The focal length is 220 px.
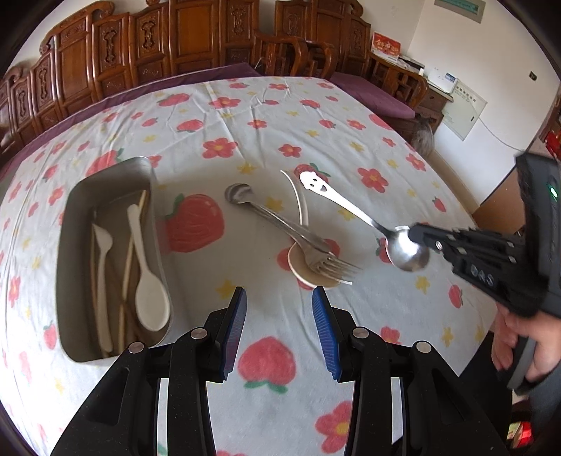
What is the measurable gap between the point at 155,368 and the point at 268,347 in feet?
0.414

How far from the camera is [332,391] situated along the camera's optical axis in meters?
0.155

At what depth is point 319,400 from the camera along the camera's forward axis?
0.151 meters

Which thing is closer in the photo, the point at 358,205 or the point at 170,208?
the point at 170,208

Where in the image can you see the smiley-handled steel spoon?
(337, 198)

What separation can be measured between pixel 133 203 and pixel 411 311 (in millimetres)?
360

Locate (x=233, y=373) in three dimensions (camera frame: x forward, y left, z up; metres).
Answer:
(0.156, 0.040, -0.115)

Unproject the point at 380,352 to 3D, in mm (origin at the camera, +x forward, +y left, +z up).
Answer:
(63, -36, -41)

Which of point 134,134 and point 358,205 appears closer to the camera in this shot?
point 358,205

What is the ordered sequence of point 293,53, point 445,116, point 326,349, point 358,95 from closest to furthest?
1. point 326,349
2. point 293,53
3. point 358,95
4. point 445,116

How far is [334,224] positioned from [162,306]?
0.204 metres

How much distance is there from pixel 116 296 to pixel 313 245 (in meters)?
0.215

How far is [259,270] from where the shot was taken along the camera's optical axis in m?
0.210

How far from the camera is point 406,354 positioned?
0.219 ft

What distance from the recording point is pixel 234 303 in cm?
9.9

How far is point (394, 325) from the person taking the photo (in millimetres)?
195

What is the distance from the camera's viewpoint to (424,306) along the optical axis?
0.209 m

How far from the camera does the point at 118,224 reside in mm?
208
